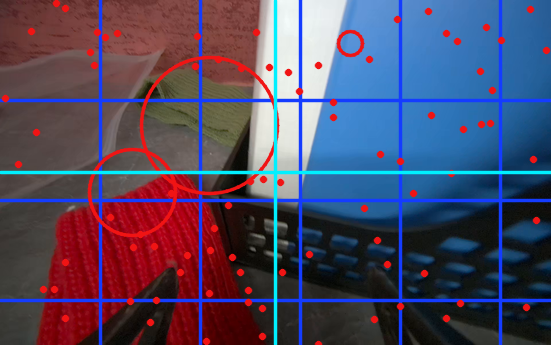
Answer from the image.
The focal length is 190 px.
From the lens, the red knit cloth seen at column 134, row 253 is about fifteen centimetres away.
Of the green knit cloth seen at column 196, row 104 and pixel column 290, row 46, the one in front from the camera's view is pixel column 290, row 46.
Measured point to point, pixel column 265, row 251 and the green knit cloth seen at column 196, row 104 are twenty-five centimetres apart.
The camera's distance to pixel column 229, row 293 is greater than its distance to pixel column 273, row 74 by four centimetres.
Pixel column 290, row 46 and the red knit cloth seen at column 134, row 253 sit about seventeen centimetres from each other.
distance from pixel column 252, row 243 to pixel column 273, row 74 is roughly ten centimetres
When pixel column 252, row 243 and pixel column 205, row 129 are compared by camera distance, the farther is pixel column 205, row 129.
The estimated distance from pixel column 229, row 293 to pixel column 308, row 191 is nine centimetres.
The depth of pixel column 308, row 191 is thirteen centimetres.
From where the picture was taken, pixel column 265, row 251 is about fifteen centimetres away.
